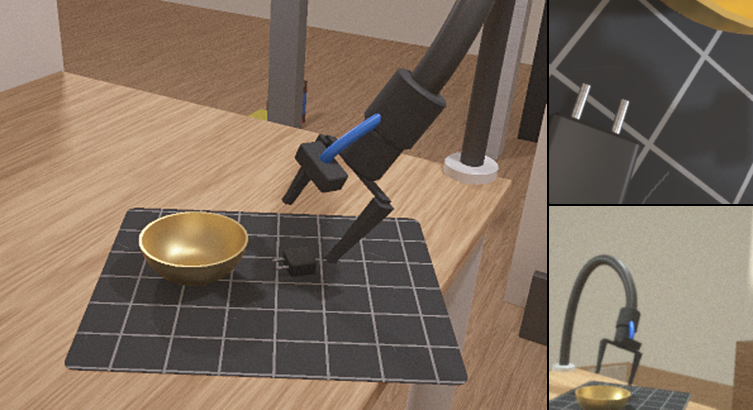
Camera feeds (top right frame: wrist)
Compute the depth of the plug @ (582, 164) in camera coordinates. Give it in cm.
13.2 cm.

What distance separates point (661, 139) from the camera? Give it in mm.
172 mm.

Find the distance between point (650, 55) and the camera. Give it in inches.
6.9 in.

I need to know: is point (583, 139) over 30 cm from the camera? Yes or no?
No.

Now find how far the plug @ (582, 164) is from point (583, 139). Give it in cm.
1.0 cm.

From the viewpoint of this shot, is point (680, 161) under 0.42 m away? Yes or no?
Yes.

